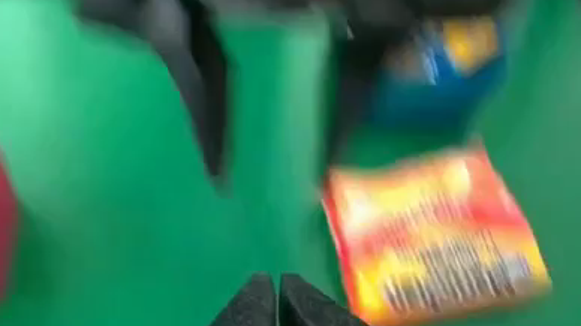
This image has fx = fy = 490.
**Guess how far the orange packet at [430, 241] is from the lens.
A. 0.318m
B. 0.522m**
A. 0.318m

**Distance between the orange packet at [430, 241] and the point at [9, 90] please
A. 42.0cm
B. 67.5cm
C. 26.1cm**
A. 42.0cm

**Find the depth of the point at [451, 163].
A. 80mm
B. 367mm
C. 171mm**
B. 367mm

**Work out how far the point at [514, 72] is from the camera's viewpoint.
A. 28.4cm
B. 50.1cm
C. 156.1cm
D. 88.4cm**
B. 50.1cm

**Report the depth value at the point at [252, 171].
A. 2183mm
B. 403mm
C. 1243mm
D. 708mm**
B. 403mm

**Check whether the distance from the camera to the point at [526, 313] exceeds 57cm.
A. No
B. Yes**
A. No

